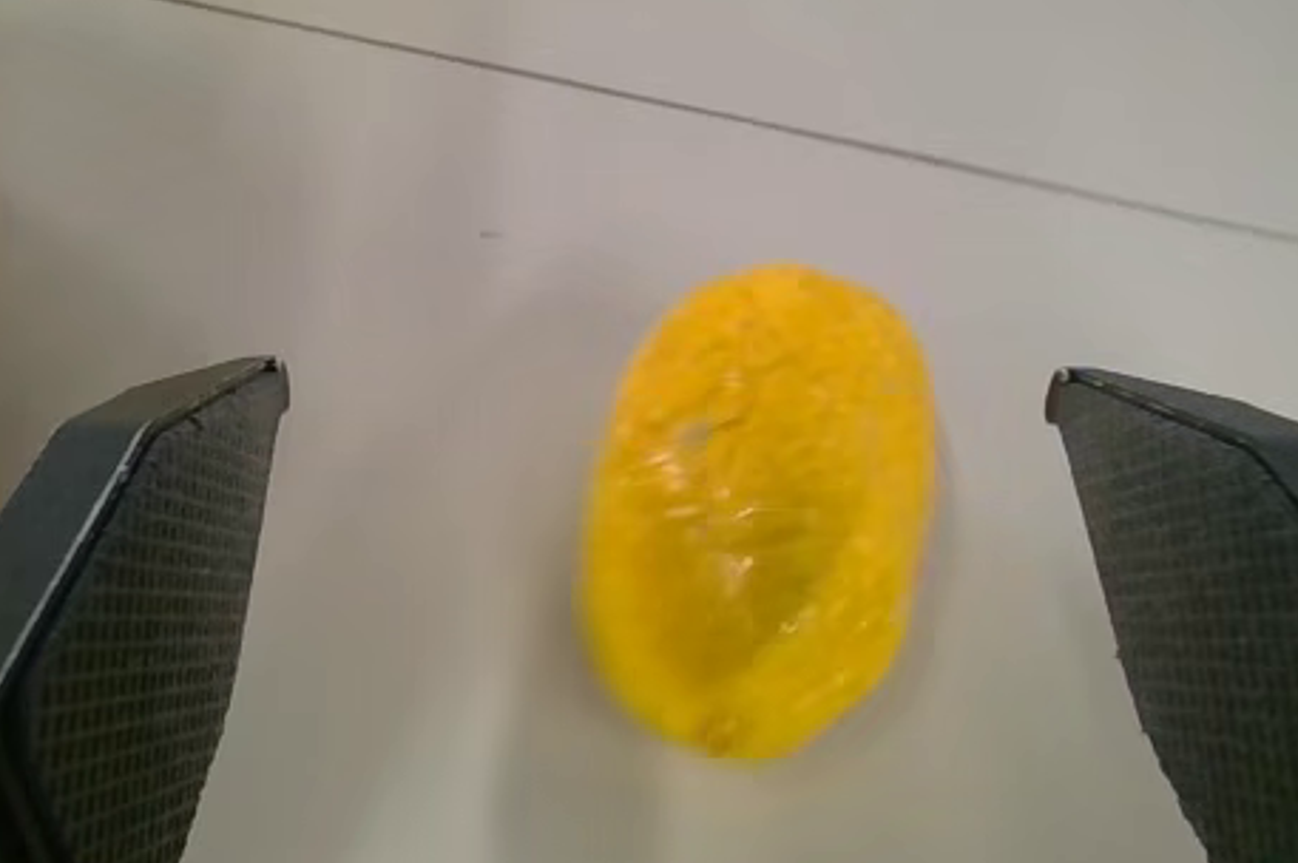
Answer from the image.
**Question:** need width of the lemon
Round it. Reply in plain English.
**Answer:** To fit around the lemon, the fingers should spread 2 inches.

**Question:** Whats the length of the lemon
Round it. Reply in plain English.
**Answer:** In the real world, the longest dimension of the lemon is about 3 inches.

